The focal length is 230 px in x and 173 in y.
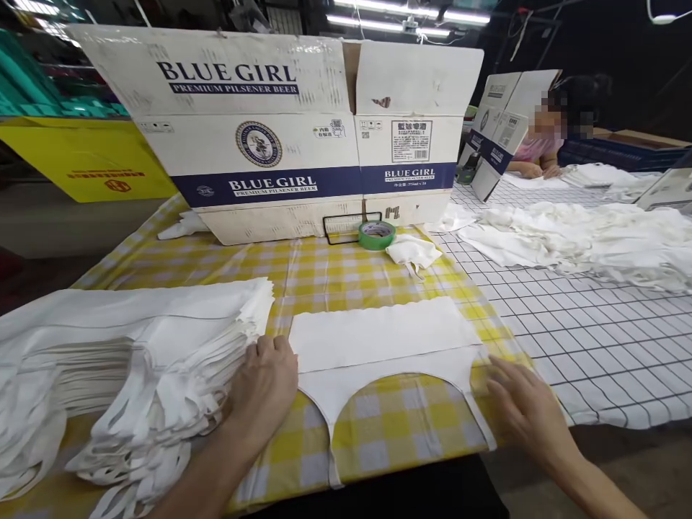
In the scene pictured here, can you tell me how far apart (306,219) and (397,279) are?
29.7 cm

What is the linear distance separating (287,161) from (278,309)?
39.2 centimetres

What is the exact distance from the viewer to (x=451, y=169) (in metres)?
0.52

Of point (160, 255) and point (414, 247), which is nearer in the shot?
point (414, 247)

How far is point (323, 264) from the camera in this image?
556 millimetres

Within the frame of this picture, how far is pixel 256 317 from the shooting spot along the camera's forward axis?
0.37 m

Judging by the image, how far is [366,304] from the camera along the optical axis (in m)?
0.45

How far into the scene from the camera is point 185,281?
1.763 feet

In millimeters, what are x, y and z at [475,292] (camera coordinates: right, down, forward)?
(275, 95, 448)

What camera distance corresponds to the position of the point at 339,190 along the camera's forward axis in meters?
0.53

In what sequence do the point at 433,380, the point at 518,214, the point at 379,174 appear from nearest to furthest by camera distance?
the point at 433,380
the point at 379,174
the point at 518,214

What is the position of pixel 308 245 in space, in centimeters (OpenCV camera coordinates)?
(-9.5, -4.8, 62.2)

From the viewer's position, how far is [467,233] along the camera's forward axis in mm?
615

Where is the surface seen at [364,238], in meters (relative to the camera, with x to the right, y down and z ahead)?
(0.050, -0.072, 0.586)

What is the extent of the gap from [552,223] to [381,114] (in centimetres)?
59.5

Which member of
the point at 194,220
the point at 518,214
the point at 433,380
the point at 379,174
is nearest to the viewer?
the point at 433,380

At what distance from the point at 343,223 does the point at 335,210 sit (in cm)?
5.9

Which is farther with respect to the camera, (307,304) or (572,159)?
(572,159)

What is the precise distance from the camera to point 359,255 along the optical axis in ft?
1.88

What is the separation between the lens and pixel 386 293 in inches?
18.52

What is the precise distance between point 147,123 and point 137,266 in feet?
1.26

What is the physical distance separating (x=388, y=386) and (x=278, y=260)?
0.41 m
